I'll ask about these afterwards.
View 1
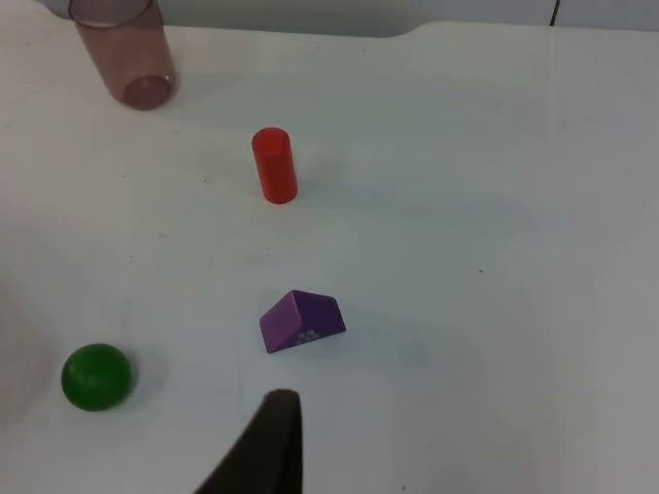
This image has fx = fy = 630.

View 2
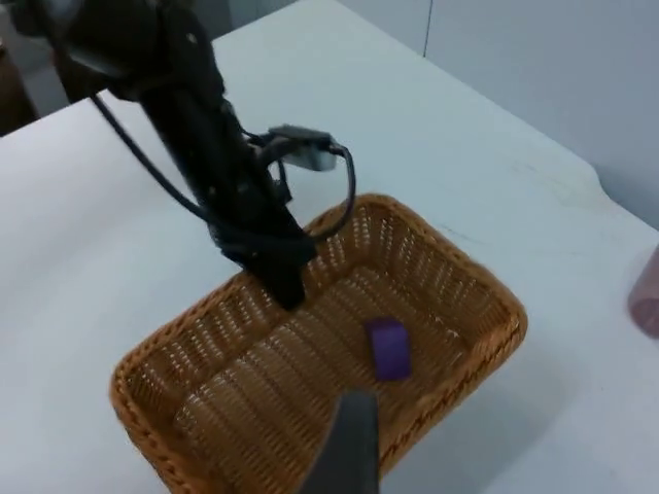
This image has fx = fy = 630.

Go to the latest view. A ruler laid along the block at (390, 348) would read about 2 inches.
